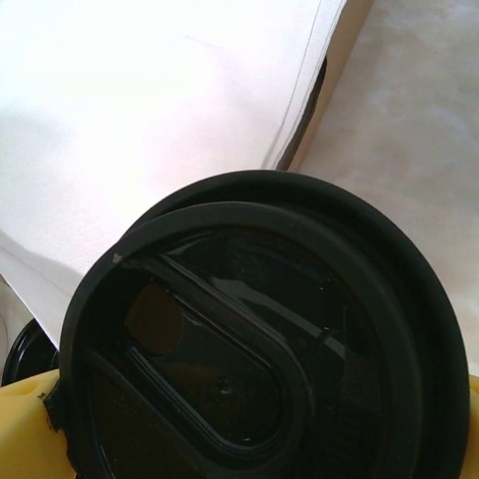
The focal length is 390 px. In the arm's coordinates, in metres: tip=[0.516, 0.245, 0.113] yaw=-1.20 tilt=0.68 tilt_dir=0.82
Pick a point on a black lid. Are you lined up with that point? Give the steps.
Black lid: pixel (263, 329)
Going straight down, the gripper lands at: (256, 392)
Offset right in the picture ≈ 0.008 m
Offset up in the picture ≈ 0.016 m
Picture right, in the arm's axes = (cos(yaw), sin(yaw)) = (cos(-1.20), sin(-1.20)) = (0.362, -0.932)
Picture up, in the arm's axes = (-sin(yaw), cos(yaw)) = (0.932, 0.362)
Move = offset right · picture right + offset up · picture up = 0.008 · (0.362, -0.932) + 0.016 · (0.932, 0.362) = (0.018, -0.002) m
Target = tip + move = (0.516, 0.245) + (0.018, -0.002) = (0.534, 0.243) m
Distance to move = √(0.018² + (-0.002)²) = 0.018 m
Lined up (within 0.02 m)? 0.018 < 0.02, so yes
